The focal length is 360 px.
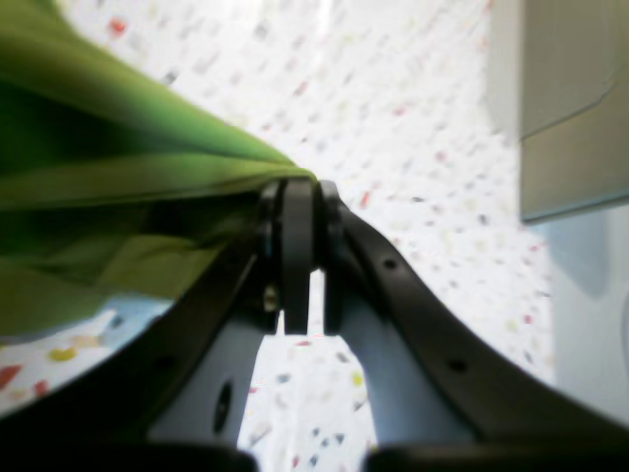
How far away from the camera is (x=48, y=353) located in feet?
0.655

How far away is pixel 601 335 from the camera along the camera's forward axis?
43.5 cm

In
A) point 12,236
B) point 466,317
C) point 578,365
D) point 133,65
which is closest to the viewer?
point 12,236

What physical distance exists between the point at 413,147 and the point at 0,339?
0.346 m

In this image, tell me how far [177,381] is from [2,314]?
0.188 m

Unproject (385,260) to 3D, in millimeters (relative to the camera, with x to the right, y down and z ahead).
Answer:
(16, 6, 83)

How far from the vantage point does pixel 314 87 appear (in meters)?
0.318

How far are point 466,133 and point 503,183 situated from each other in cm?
7.2

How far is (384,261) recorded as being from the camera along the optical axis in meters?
0.082

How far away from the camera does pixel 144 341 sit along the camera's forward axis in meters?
0.062

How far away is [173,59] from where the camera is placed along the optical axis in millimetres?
265

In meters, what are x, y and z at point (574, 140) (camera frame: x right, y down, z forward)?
(0.268, -0.098, 0.373)

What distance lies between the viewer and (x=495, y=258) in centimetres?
37.9

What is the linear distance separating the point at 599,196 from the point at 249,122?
0.328 meters

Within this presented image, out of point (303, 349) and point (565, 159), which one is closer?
point (303, 349)

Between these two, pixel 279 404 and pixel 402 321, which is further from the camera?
pixel 279 404

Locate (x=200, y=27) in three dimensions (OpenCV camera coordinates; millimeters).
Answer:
(-90, -163, 280)

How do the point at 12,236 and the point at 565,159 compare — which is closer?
the point at 12,236

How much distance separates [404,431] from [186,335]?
44 mm

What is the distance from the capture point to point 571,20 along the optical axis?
40.5 cm

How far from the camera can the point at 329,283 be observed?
9.4 centimetres

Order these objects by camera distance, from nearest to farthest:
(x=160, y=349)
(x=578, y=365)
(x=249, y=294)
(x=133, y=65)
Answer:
(x=160, y=349) → (x=249, y=294) → (x=133, y=65) → (x=578, y=365)

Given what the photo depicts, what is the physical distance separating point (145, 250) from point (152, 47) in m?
0.167
